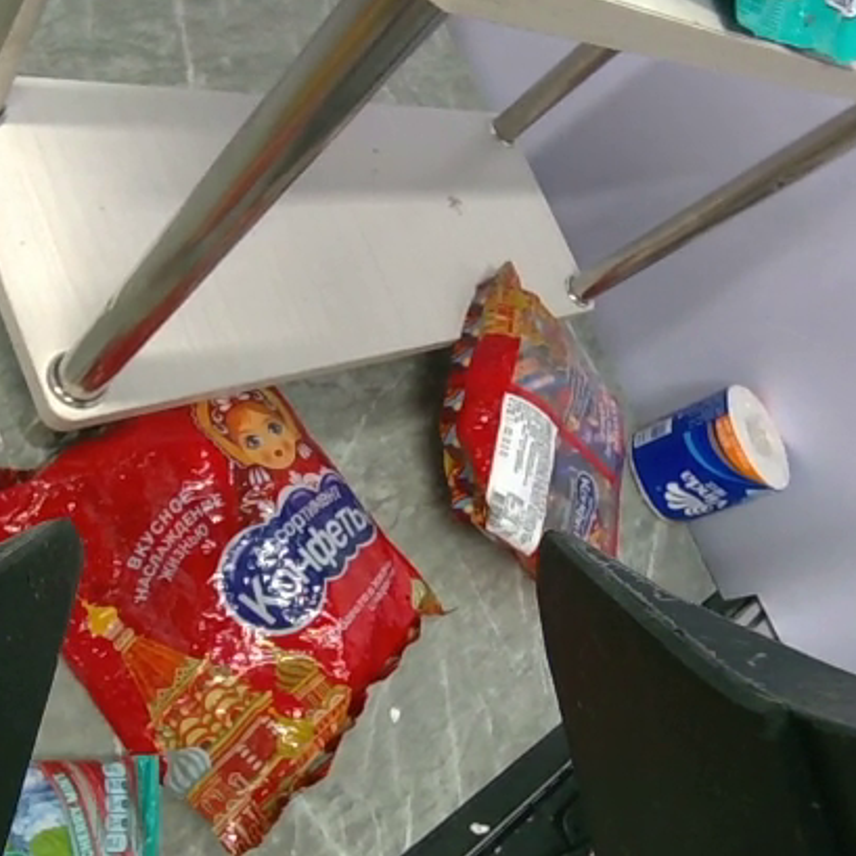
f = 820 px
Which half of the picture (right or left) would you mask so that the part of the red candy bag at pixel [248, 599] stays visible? right
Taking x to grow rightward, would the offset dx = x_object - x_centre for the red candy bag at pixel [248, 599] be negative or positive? negative
